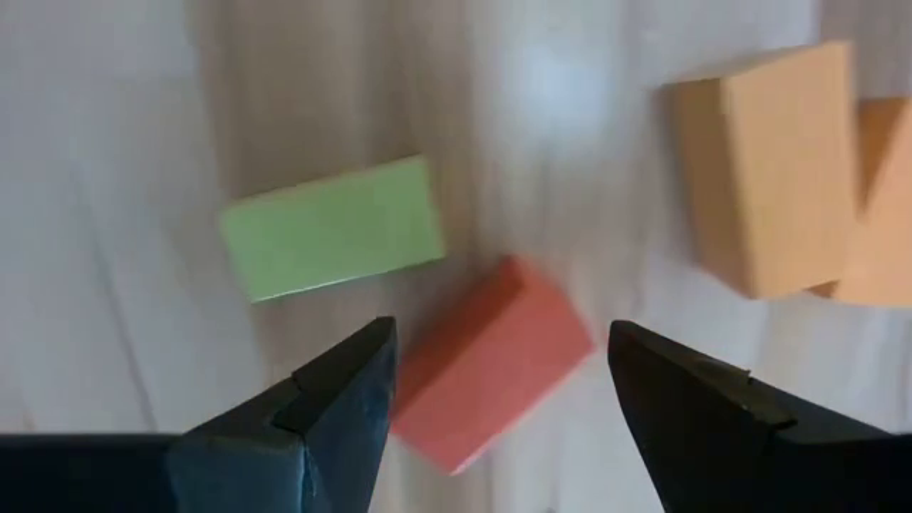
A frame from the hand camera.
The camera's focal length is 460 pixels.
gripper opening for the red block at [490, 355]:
1.7 inches
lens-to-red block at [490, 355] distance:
5.0 inches
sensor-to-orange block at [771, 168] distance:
4.4 inches
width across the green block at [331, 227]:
1.2 inches
